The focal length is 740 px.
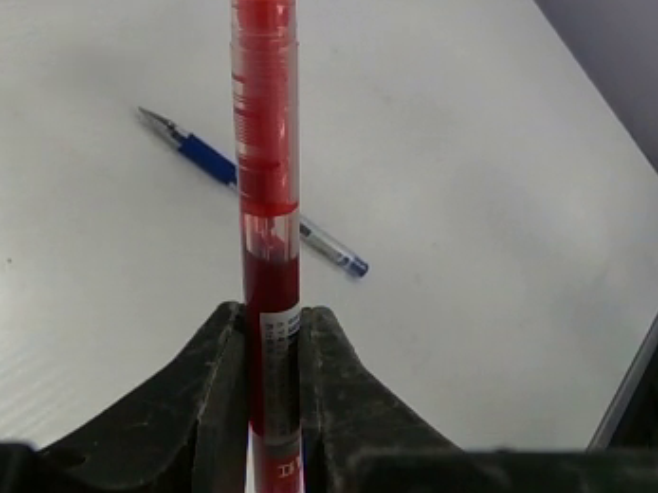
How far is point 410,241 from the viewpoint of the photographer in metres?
0.421

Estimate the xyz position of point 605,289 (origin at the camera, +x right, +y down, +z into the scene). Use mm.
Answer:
(196, 30, 532)

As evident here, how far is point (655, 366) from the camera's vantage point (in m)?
0.516

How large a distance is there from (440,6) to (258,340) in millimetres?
491

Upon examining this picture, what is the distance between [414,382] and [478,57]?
29.3 cm

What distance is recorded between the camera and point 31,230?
0.926ft

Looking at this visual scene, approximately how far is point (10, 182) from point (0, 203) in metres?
0.011

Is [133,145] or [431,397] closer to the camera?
[133,145]

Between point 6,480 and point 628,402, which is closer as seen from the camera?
point 6,480

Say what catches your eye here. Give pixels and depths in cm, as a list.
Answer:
- red pen (264, 114): 10.9 cm

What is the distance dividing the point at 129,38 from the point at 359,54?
164 mm

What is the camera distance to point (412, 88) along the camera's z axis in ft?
1.610

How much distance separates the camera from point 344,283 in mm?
374

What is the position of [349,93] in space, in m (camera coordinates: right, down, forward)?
(0.012, -0.092, 0.447)

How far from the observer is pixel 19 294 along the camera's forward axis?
0.883ft

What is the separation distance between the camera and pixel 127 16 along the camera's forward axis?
14.22 inches

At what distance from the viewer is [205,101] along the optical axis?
37.0 cm

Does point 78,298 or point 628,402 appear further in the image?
point 628,402
